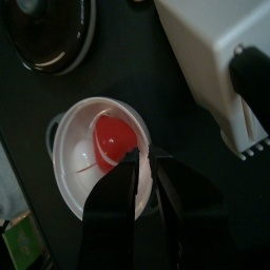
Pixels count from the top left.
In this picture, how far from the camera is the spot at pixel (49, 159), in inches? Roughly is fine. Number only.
9

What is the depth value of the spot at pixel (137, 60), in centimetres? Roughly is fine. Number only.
19

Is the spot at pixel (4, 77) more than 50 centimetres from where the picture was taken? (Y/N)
N.

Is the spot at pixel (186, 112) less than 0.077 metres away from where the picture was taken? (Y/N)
N.

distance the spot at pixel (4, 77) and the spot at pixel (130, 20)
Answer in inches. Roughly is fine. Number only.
7

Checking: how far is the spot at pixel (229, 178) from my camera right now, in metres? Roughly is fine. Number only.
0.18

